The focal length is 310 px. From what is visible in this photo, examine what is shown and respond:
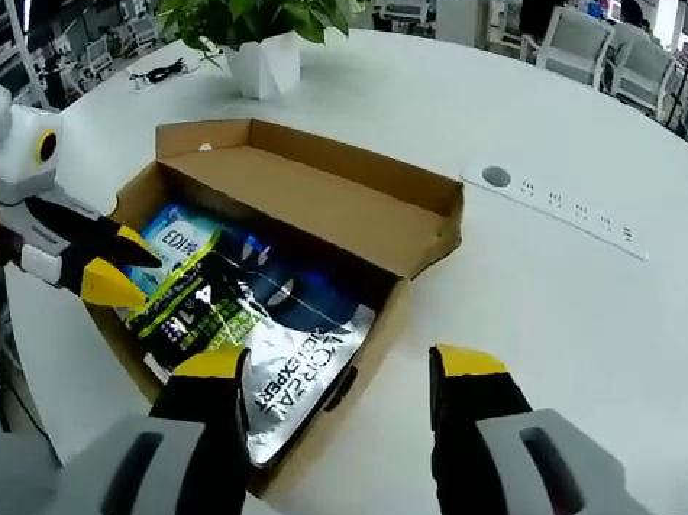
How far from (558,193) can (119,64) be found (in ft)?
18.86

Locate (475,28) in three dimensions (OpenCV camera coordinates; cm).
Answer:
(126.1, -208.0, 204.1)

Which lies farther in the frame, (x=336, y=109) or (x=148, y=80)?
(x=148, y=80)

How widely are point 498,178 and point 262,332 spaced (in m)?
0.34

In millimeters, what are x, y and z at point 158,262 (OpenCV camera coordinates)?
(-161, 9, 232)

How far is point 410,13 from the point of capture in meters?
2.21

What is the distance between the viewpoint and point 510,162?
1.204 feet

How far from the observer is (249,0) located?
0.30 m

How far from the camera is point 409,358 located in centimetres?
24.2

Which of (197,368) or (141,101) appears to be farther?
(141,101)

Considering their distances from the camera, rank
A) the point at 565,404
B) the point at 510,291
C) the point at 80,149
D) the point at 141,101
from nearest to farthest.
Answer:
the point at 565,404 < the point at 510,291 < the point at 80,149 < the point at 141,101

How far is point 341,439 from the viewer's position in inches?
8.16

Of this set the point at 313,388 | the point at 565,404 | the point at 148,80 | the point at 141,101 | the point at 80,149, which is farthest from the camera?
the point at 148,80

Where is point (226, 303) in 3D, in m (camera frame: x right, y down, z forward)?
(-0.084, 0.035, 0.208)

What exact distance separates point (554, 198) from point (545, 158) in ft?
0.29

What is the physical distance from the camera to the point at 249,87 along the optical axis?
1.660 ft

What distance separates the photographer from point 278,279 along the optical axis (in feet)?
0.72

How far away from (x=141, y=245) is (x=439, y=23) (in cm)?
311.3

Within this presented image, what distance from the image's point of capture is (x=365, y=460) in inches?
7.70

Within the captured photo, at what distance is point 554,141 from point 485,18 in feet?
9.73

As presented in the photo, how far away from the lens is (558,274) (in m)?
0.27

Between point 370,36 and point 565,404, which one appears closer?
point 565,404

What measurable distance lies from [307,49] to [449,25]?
7.882 ft
